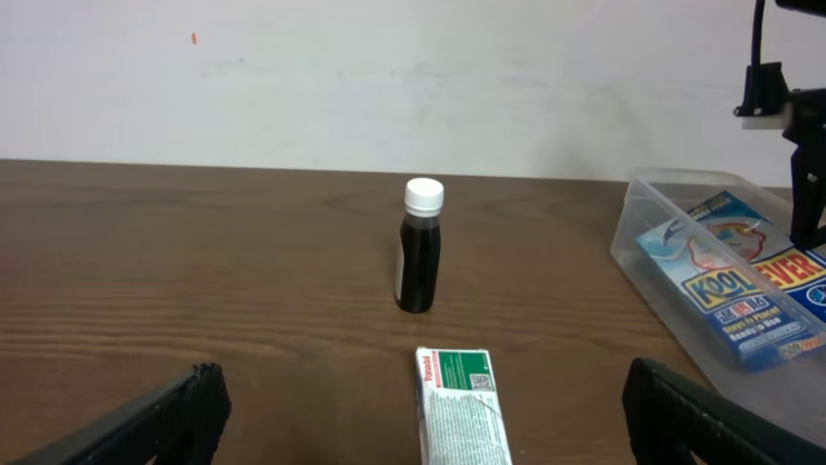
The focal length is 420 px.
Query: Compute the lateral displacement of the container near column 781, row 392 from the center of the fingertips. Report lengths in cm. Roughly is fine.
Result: Right: 23 centimeters.
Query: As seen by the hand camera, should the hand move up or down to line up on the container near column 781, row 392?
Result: Down.
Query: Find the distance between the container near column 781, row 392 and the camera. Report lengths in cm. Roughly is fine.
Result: Approximately 27 centimeters.
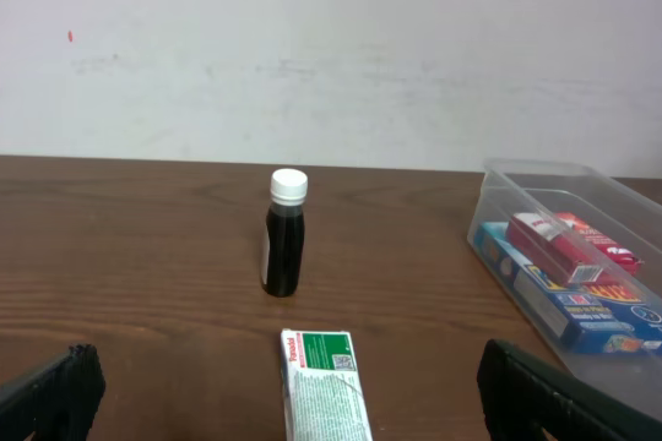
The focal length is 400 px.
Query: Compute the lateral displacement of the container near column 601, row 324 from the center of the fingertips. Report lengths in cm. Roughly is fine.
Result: Right: 25 centimeters.
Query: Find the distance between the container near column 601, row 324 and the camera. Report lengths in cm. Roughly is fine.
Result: Approximately 31 centimeters.
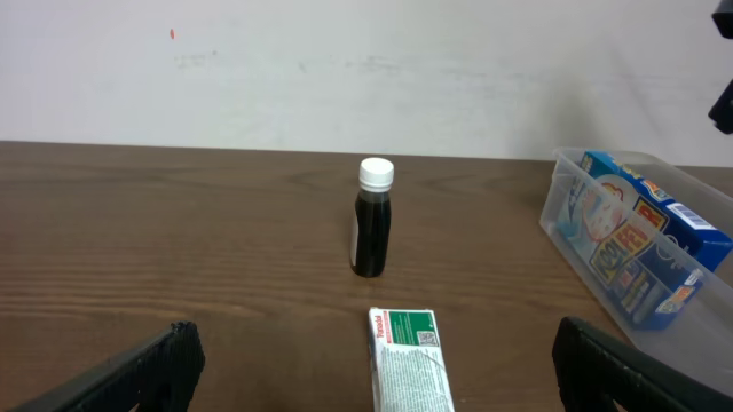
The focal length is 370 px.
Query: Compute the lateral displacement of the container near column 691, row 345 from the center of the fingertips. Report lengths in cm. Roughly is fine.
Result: Right: 24 centimeters.
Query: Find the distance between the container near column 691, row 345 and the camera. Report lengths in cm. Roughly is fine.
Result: Approximately 27 centimeters.
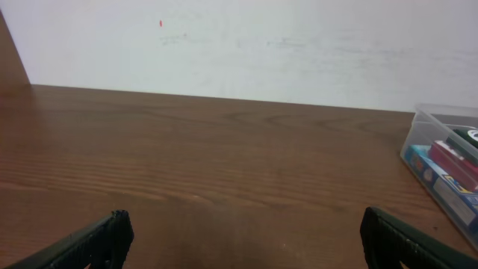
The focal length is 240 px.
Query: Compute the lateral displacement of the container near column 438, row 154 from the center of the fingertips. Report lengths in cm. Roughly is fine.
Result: Right: 30 centimeters.
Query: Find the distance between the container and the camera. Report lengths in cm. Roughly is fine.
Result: Approximately 36 centimeters.
